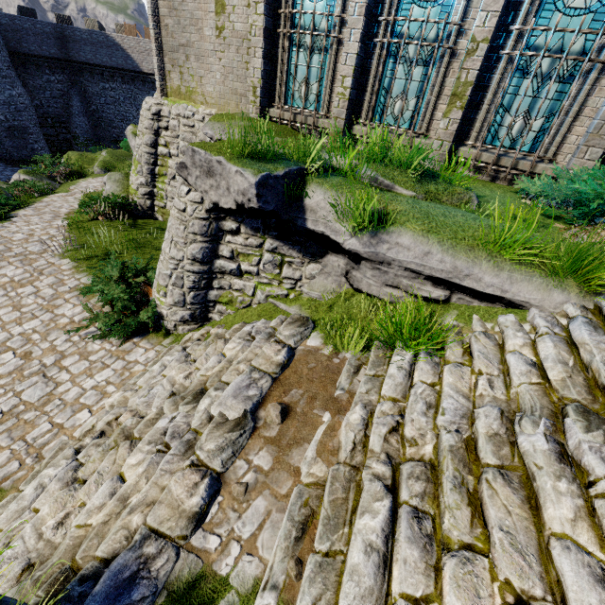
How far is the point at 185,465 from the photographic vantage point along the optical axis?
11.2 ft

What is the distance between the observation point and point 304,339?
5469mm

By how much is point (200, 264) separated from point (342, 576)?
5.90 metres

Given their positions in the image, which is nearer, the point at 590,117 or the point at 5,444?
the point at 5,444

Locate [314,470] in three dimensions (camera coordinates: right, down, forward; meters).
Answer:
(0.13, 1.91, 3.44)

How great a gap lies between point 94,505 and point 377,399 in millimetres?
3643

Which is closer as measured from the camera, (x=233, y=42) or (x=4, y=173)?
(x=233, y=42)

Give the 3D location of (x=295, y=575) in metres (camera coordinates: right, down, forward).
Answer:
(-0.06, 2.37, 2.62)

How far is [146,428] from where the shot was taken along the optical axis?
4.51 metres

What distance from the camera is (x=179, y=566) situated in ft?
9.04

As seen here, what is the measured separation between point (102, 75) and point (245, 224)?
36915 mm

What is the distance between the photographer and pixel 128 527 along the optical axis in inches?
120

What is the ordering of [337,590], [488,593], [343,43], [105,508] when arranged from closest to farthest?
1. [488,593]
2. [337,590]
3. [105,508]
4. [343,43]

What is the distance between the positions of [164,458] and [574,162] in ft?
31.9

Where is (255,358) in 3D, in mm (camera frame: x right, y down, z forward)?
(-754, 906, 4875)

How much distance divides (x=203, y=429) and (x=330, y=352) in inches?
88.4

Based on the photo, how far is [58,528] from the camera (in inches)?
135

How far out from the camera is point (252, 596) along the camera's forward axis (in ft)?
8.44

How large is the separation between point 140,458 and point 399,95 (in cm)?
996

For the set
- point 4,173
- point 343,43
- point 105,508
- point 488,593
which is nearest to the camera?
point 488,593

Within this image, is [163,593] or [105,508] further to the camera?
[105,508]

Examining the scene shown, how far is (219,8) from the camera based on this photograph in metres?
9.41

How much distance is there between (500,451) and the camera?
2861 mm
